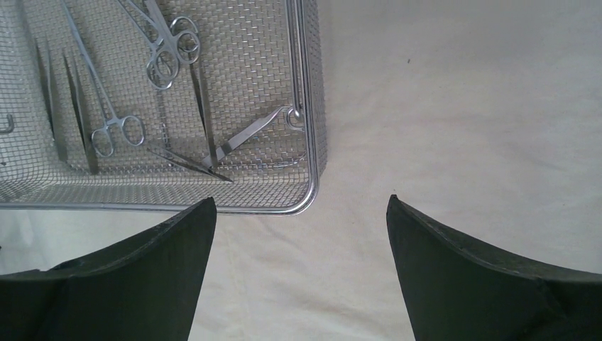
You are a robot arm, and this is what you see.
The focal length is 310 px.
Can you confirm the cloth at [463, 83] lies to the right of the end effector? (yes/no)
Yes.
What is the depth gap between the gripper fingertips and the scissors at [111, 118], along the approach direction only? (Unit: m) A rough figure will do.
~0.16 m.
Operator check: the scissors at [111, 118] left or right of TCP?
Left.
How far away from the viewer does the cloth at [463, 83] sit? (Unit: m) A rough figure will do.
~0.22 m.
